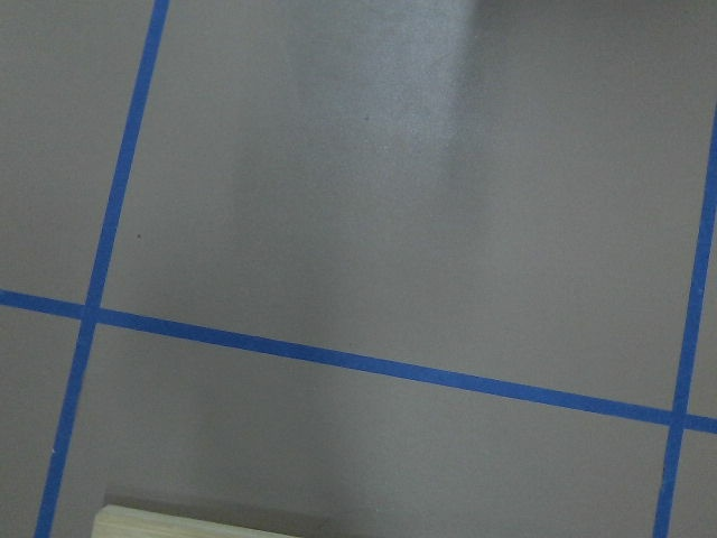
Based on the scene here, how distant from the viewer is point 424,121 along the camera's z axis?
0.361 m

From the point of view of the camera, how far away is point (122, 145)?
354 millimetres

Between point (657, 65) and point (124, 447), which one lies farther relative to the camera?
point (657, 65)

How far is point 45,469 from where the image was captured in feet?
1.109

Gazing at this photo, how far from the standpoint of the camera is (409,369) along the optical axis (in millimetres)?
349

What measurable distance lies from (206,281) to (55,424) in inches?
5.33

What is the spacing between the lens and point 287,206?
35.4 centimetres

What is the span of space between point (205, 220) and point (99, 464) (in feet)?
0.574

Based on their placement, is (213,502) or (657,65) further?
(657,65)

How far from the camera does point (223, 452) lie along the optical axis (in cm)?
34.2

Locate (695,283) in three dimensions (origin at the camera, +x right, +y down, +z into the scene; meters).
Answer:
(0.232, 0.011, 0.358)

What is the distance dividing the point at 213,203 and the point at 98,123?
9.7 centimetres

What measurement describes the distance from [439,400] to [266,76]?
25.2cm

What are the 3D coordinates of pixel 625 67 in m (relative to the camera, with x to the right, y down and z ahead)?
(0.189, -0.142, 0.367)

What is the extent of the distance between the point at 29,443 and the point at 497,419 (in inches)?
12.21

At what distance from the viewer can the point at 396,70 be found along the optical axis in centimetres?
36.2

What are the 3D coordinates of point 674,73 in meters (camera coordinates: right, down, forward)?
(0.225, -0.138, 0.368)

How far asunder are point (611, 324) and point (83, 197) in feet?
1.212

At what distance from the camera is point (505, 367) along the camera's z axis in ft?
1.151

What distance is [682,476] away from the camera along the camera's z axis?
0.349m
